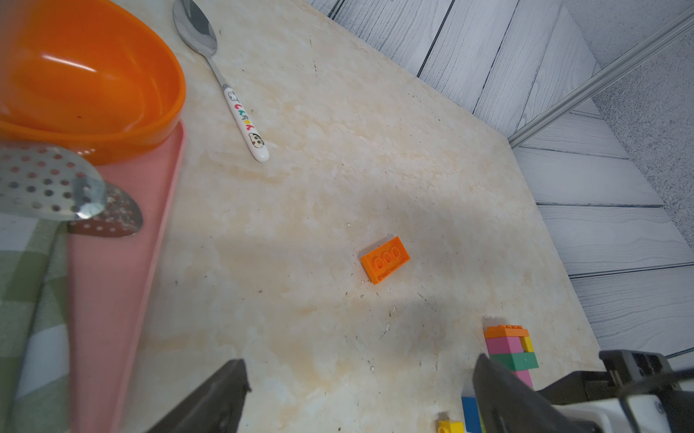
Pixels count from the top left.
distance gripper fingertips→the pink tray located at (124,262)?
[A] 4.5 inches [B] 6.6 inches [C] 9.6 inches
B
